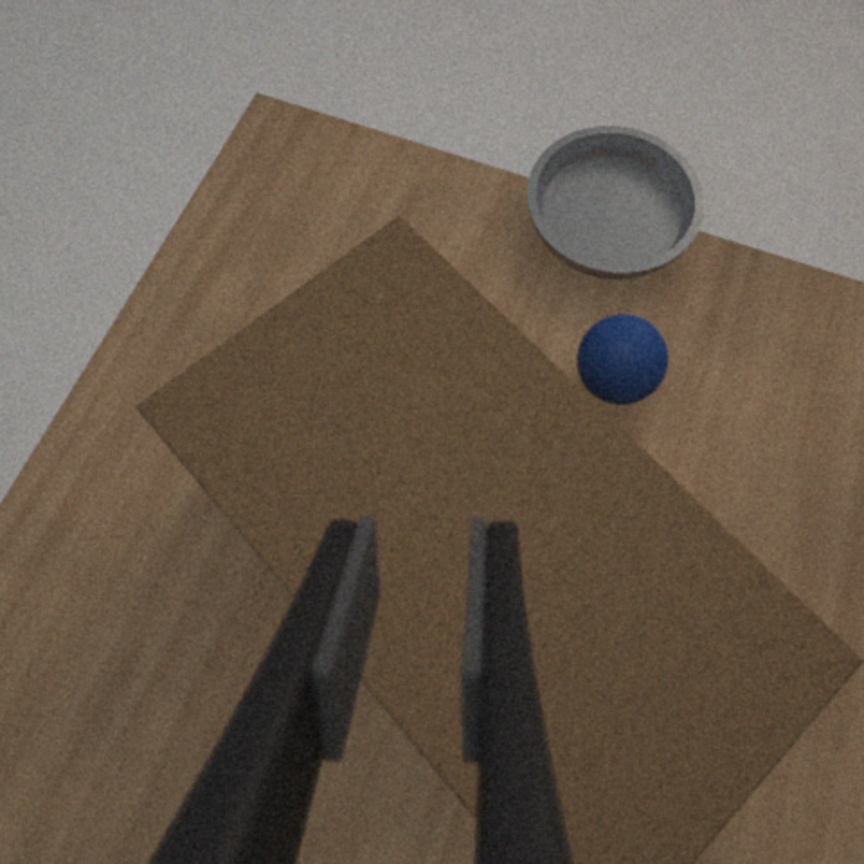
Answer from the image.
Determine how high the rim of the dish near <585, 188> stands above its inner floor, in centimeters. 0.8
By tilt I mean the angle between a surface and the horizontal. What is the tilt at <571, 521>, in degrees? 0
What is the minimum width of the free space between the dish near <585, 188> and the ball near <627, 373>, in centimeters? 1.8
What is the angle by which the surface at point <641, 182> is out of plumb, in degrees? 90
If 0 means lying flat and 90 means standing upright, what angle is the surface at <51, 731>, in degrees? 0
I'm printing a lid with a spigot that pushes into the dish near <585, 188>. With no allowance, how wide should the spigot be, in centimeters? 5.2
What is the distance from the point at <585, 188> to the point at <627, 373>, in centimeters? 8.2
